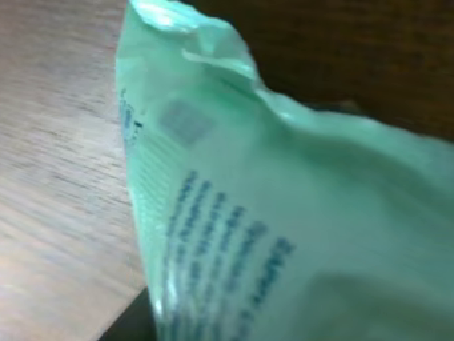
[request] How far left or right of the fingertips is the green packet?
[reply] Right 0.017 m
[request] Guess how far the green packet is from the lens.
[reply] ~0.062 m
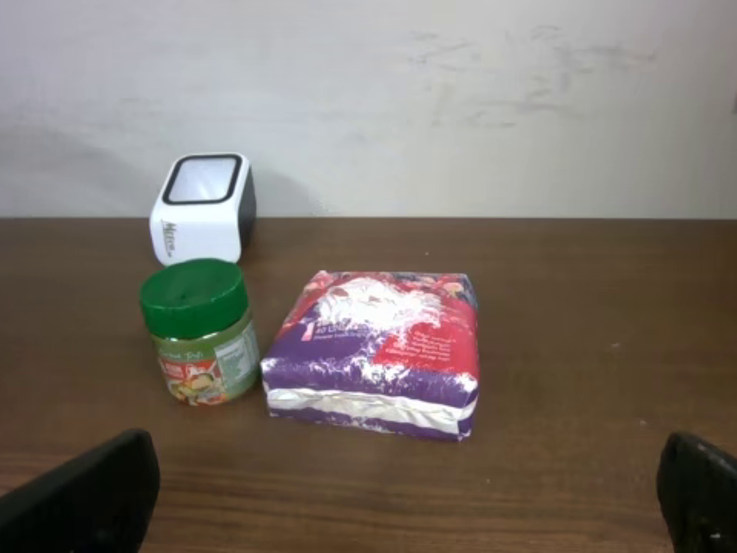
[request] How far left or right of the fingertips is the green lid?
[reply] Left 0.132 m
[request] Guess how far the green lid is from the lens.
[reply] ~0.311 m
